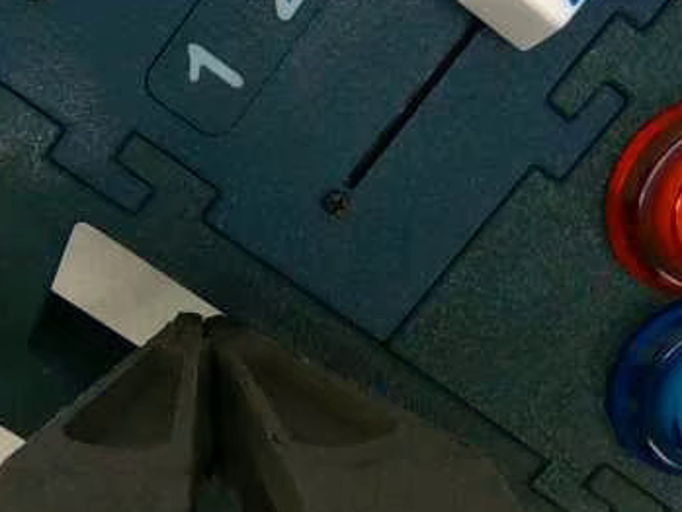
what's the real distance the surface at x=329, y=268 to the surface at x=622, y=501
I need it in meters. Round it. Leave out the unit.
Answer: 0.07
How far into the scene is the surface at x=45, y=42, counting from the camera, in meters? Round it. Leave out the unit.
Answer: 0.11
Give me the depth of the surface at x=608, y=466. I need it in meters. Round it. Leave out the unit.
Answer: 0.16
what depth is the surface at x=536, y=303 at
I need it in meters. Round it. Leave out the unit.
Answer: 0.14
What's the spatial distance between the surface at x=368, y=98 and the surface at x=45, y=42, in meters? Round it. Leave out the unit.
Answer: 0.05
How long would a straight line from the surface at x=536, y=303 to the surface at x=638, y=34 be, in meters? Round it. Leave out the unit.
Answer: 0.04
